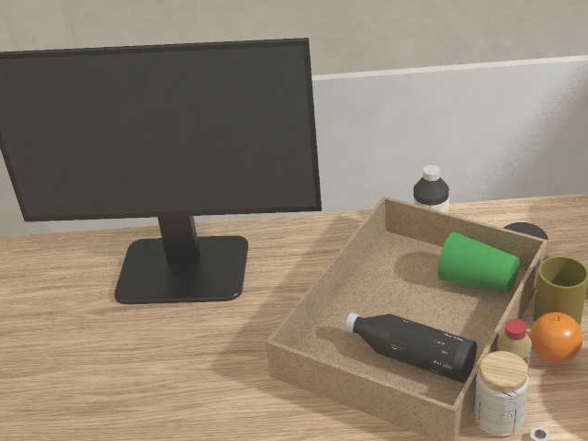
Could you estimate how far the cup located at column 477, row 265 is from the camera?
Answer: Around 4.7 feet.
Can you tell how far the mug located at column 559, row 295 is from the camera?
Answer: Around 4.4 feet.
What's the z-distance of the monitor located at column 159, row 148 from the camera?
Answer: Around 4.7 feet.
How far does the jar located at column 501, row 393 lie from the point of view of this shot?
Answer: Around 3.9 feet.
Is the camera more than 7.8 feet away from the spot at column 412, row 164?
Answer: No.
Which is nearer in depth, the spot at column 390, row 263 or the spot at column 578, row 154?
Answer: The spot at column 390, row 263.
